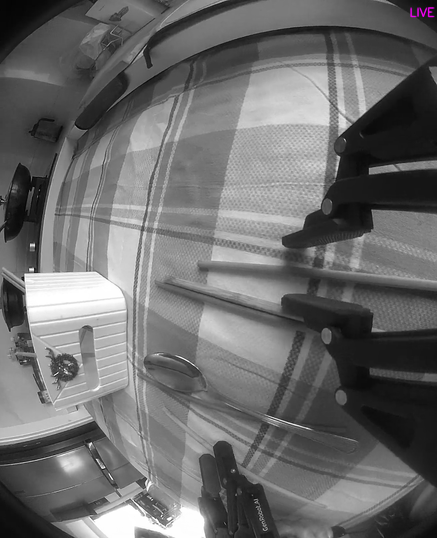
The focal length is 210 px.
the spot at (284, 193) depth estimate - 126 millimetres
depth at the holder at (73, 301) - 167 millimetres
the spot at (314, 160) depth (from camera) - 113 millimetres
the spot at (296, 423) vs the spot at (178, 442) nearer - the spot at (296, 423)
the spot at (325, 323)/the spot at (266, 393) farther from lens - the spot at (266, 393)
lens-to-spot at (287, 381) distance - 127 millimetres
